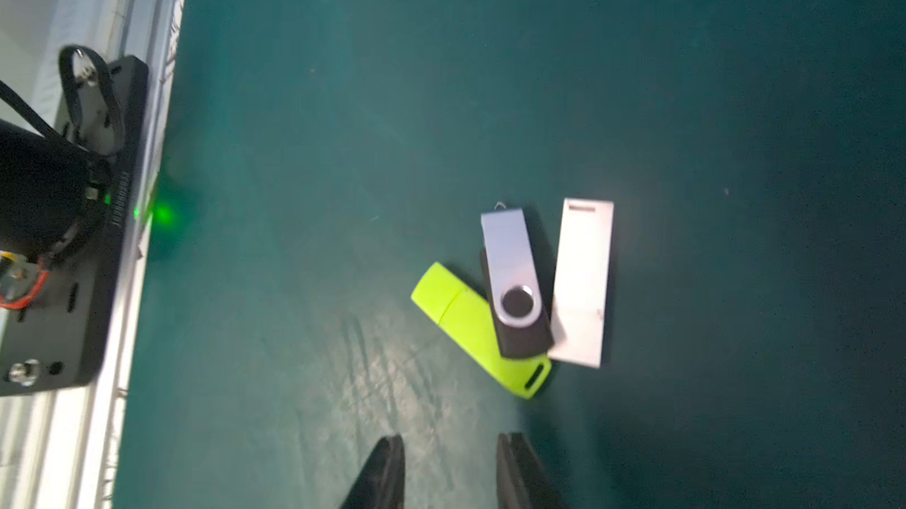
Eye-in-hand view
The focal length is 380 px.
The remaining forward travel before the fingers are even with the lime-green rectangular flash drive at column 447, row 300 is 0.064 m.
